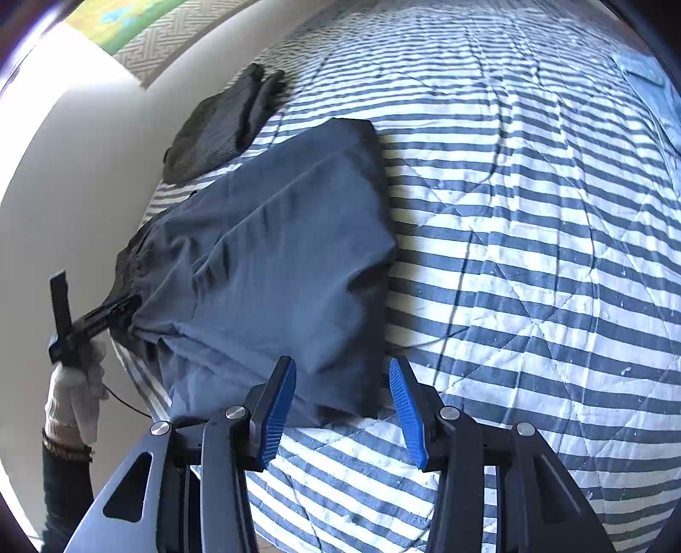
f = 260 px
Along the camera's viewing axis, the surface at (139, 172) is 18 in out.
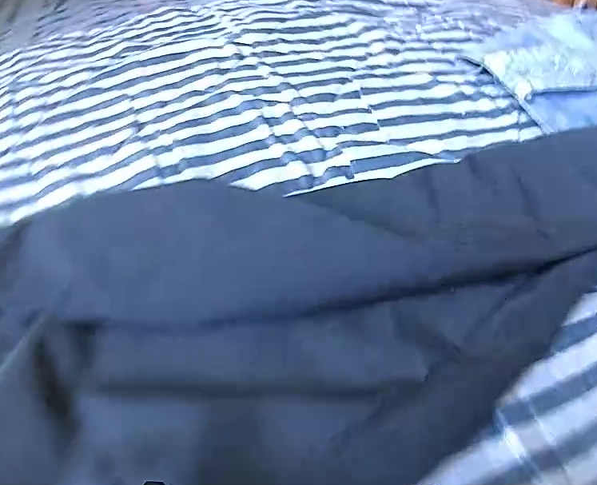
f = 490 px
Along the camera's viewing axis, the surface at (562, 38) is 12 in out.
